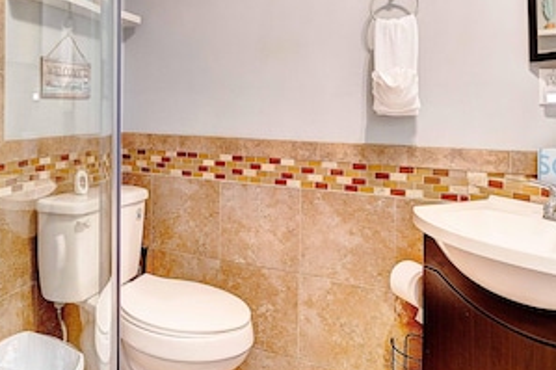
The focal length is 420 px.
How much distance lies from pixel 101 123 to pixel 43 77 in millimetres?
251

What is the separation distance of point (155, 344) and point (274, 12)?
1.25 meters

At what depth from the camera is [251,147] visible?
171 cm

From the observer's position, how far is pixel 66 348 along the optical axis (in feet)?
3.53

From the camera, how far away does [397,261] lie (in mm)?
1618

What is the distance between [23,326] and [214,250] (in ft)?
2.71

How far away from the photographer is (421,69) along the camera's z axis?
1525mm

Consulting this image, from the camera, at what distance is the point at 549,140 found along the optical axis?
57.8 inches

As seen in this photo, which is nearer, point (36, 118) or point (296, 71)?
point (36, 118)

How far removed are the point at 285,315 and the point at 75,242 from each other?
95 centimetres

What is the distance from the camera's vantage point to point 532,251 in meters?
1.01

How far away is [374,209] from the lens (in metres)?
1.62

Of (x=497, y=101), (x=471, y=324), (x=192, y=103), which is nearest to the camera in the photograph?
(x=471, y=324)

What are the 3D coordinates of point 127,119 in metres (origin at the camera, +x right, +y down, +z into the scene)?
(-0.72, -0.31, 1.86)

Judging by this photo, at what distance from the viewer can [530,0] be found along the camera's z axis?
1380 mm

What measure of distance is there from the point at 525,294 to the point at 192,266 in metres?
1.20

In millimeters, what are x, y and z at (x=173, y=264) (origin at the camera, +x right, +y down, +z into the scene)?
(-474, 332, 1878)

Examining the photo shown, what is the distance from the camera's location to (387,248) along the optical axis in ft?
5.32

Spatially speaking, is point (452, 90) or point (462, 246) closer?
point (462, 246)

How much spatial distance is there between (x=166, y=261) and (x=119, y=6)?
4.38ft

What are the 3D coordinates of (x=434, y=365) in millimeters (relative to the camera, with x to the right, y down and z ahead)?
(401, 469, 1354)

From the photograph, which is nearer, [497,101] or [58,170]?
[58,170]

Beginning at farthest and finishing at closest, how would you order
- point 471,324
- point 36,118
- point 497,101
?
point 497,101, point 471,324, point 36,118
